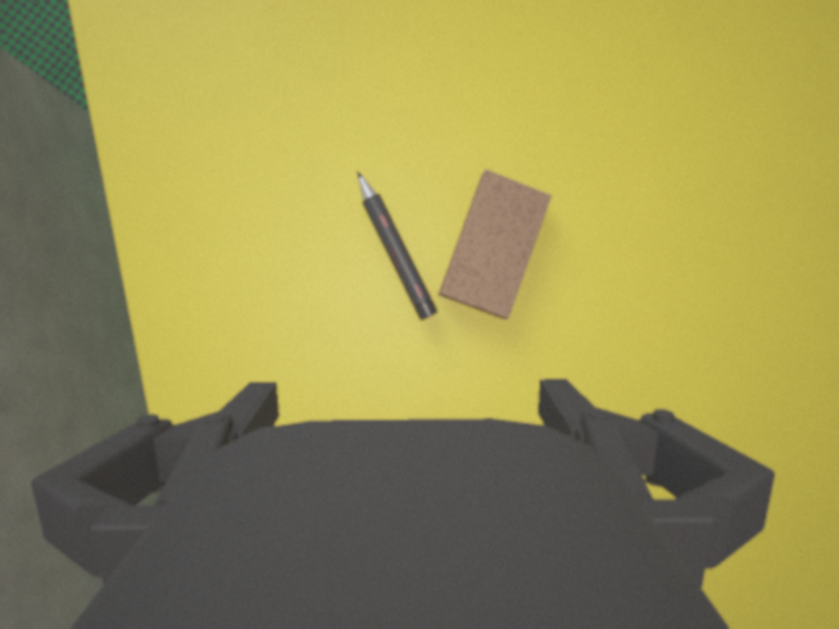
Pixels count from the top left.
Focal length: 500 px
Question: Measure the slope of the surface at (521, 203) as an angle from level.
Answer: 0°

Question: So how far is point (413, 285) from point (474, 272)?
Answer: 4.8 centimeters

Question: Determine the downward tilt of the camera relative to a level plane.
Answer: 84°

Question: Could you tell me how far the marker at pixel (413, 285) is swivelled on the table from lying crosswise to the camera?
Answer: 63°

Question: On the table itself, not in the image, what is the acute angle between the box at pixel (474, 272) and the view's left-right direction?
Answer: 70°

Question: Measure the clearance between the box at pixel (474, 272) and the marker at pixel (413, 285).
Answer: 0.6 centimeters

